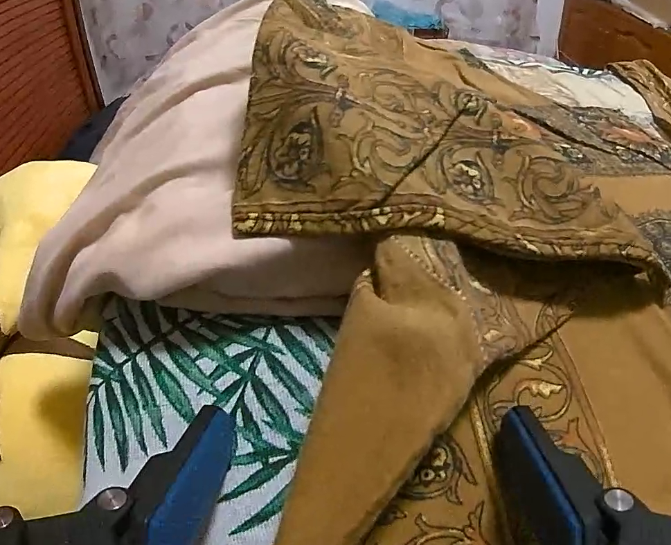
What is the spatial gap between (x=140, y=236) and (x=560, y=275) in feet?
0.50

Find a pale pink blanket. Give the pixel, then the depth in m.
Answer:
(154, 187), 0.142 m

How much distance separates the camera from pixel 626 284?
0.499 feet

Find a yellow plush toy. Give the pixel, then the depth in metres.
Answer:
(22, 367), 0.200 metres

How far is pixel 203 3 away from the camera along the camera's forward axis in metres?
1.57

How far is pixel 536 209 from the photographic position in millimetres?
140

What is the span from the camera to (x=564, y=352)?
0.13 m

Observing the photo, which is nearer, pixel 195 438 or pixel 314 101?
pixel 195 438

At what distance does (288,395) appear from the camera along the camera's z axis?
0.417 feet

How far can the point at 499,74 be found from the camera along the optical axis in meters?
0.30

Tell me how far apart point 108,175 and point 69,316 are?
60mm

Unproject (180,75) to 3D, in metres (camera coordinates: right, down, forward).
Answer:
(-0.084, -0.106, 0.203)

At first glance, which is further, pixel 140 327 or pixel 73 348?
pixel 73 348

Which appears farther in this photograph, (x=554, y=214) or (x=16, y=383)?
(x=16, y=383)

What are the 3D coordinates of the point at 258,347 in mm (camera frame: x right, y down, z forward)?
(-25, 25, 139)

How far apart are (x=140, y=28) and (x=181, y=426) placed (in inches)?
81.37

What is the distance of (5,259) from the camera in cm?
24.2

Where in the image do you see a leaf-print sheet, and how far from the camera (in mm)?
(209, 367), 134 mm

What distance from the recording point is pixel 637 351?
13.0 cm
